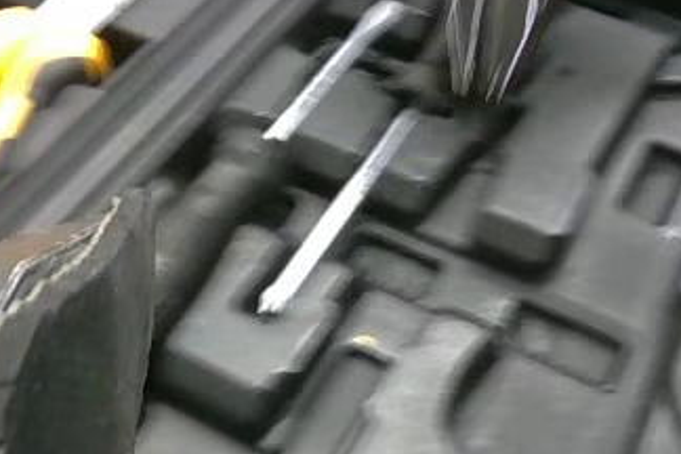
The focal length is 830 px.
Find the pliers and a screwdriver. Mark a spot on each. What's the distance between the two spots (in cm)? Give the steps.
Pliers: at (19, 55), depth ≈ 22.5 cm
Screwdriver: at (244, 171), depth ≈ 20.9 cm
Offset across the image ≈ 7.3 cm
Depth offset = 22.5 - 20.9 = 1.6 cm
Distance = √(offset across the image² + depth offset²) = √(7.3² + 1.6²) = 7.5 cm
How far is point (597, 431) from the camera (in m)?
0.186
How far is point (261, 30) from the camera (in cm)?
23.8
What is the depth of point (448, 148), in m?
0.220
